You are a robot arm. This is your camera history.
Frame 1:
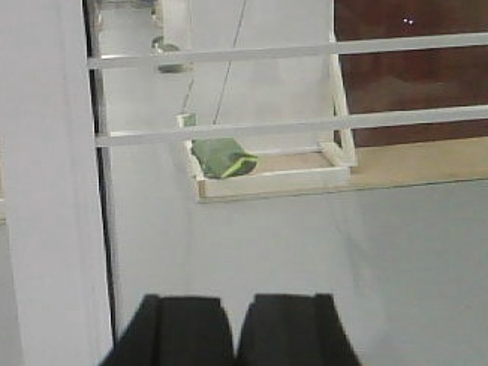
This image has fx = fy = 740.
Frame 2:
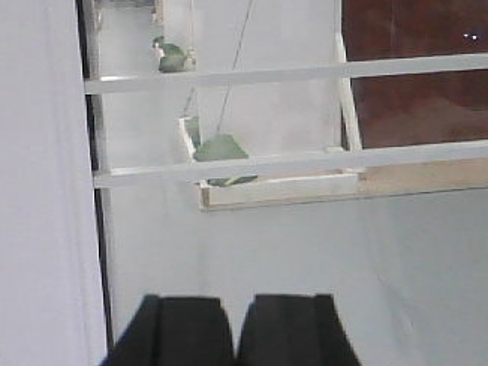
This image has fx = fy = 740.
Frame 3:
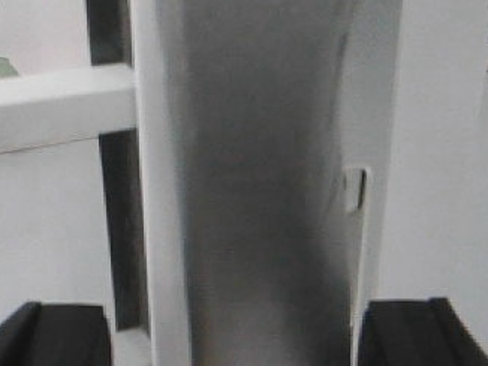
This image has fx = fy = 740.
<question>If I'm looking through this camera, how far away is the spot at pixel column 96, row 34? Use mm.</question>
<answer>231 mm</answer>
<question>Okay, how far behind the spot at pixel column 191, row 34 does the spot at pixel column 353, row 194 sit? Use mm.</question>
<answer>131 mm</answer>
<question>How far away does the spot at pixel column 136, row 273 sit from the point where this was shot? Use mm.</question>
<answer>269 mm</answer>
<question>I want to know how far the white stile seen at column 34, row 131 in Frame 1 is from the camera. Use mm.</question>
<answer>610 mm</answer>
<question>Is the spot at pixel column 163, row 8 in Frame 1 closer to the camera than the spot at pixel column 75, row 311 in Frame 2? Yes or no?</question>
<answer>no</answer>
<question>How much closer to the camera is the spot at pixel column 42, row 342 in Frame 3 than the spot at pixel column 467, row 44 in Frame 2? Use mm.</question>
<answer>415 mm</answer>
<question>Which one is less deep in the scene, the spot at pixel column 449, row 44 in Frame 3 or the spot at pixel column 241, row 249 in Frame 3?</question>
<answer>the spot at pixel column 241, row 249 in Frame 3</answer>
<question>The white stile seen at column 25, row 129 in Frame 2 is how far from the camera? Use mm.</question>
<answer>488 mm</answer>
